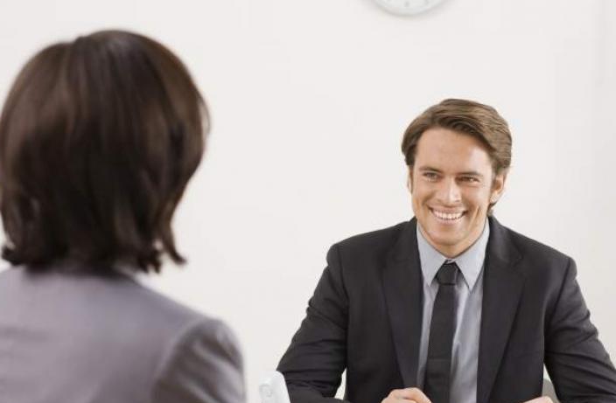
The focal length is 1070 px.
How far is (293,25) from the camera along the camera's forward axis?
376cm

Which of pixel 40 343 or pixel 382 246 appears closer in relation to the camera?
pixel 40 343

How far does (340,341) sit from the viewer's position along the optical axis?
2330 millimetres

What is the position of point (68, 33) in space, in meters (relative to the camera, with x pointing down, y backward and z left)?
(-0.61, -3.87, 0.87)

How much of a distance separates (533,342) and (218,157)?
1.81 meters

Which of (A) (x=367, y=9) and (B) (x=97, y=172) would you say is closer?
(B) (x=97, y=172)

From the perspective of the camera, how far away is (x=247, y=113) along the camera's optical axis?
3.79m

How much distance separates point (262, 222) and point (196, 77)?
1.86ft

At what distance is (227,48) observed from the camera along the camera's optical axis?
149 inches

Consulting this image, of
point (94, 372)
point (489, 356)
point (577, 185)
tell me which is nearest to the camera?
point (94, 372)

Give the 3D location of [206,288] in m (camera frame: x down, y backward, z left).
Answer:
(0.31, -3.85, 0.36)

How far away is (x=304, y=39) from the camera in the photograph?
376 cm

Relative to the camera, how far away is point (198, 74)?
3799mm

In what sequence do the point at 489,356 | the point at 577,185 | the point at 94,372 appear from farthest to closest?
the point at 577,185 > the point at 489,356 > the point at 94,372

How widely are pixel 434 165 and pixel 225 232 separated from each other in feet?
5.24

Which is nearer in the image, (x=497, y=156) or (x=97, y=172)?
(x=97, y=172)

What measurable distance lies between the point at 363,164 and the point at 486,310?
1.56 m

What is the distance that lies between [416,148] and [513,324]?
442mm

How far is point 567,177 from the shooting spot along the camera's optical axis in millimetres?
3690

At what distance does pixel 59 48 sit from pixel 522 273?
150 centimetres

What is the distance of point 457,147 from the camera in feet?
7.61

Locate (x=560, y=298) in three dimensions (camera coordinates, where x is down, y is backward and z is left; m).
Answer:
(0.21, -2.28, -0.54)

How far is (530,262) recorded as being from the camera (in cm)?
232
